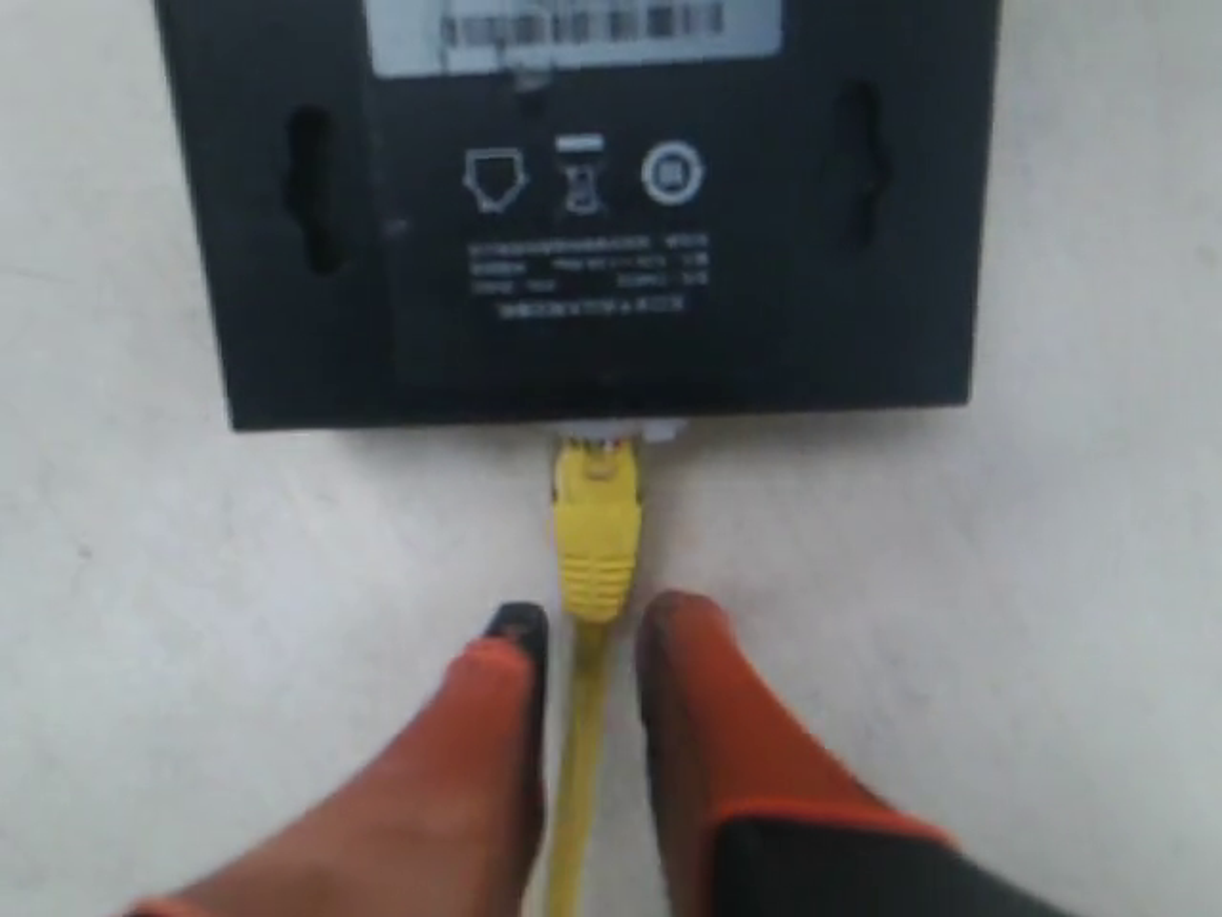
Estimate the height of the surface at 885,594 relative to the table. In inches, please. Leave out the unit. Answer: 0.0
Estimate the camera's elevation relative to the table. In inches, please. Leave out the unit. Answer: 4.8
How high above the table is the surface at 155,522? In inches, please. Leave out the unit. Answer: 0.0
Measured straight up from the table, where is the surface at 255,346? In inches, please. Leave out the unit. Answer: 1.0
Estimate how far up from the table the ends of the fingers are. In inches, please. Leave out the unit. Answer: 0.7
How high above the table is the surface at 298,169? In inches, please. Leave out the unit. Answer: 1.0
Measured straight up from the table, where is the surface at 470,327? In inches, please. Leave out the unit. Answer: 1.0
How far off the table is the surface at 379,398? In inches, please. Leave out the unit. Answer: 1.0
